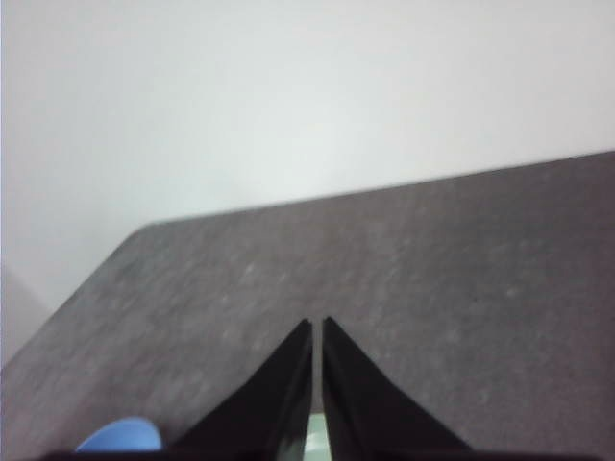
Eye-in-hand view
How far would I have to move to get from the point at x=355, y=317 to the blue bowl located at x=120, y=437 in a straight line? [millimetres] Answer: 304 millimetres.
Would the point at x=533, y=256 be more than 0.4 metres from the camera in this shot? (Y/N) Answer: Y.
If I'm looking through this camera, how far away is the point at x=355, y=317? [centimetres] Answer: 56.1 centimetres.
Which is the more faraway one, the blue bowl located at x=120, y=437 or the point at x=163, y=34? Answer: The point at x=163, y=34.
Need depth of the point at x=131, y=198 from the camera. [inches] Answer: 40.2 inches.
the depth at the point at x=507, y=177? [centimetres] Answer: 68.3 centimetres.
